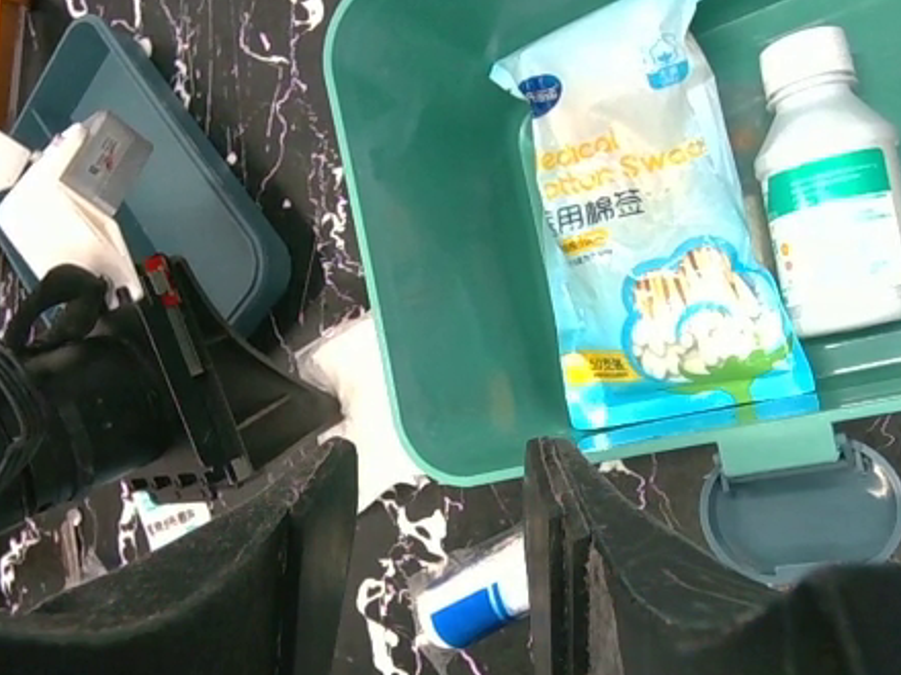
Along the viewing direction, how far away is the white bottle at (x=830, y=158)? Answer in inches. 10.0in
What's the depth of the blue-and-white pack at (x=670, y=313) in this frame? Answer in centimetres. 28.5cm
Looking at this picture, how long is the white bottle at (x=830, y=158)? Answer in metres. 0.099m
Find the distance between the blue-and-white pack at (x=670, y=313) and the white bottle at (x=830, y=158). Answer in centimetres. 7.2cm
